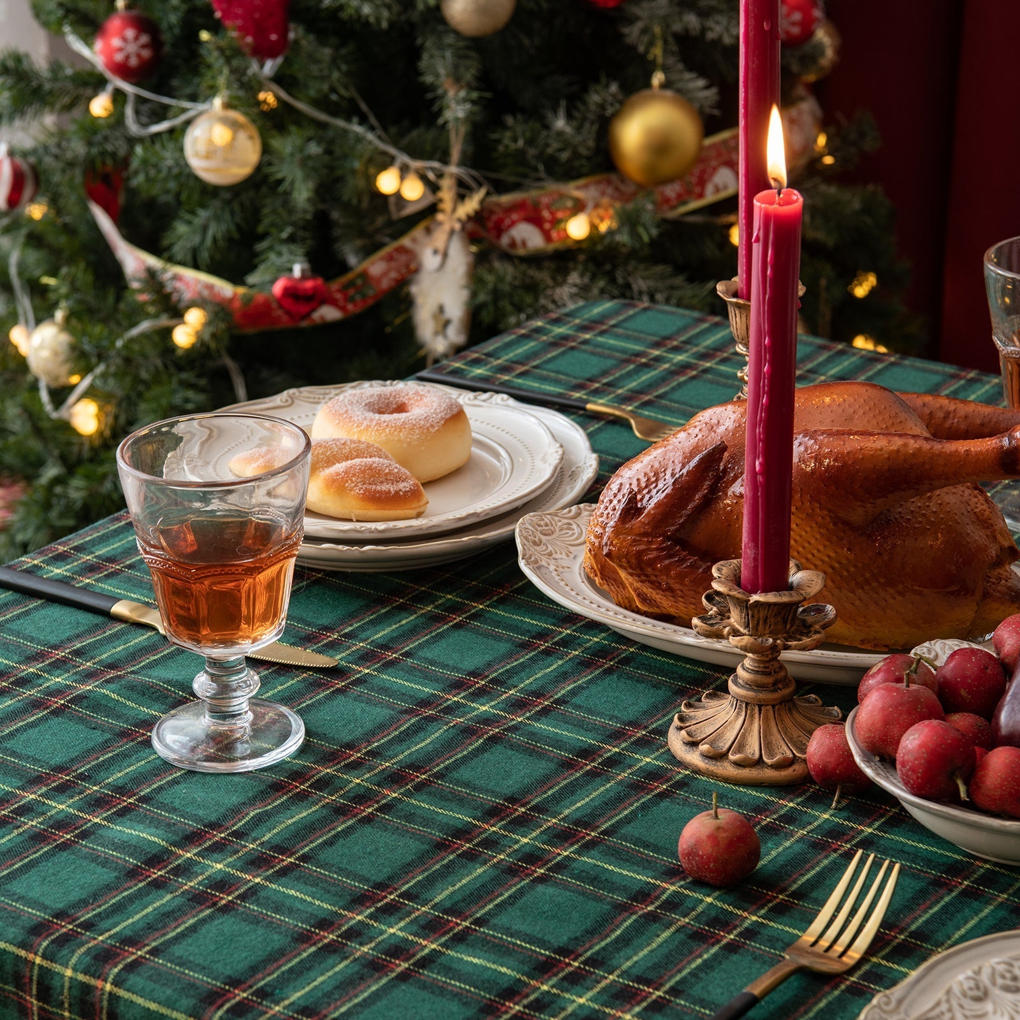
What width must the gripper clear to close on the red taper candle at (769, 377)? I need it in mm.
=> 19 mm
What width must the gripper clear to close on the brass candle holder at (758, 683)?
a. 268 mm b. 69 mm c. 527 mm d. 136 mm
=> b.
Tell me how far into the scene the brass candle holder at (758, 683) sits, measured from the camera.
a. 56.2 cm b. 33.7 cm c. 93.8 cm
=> c.
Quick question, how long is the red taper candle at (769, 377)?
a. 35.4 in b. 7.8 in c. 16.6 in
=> b.
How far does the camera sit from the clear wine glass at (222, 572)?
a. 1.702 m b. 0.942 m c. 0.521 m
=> b.
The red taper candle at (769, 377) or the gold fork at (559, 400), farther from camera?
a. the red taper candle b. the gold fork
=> b.
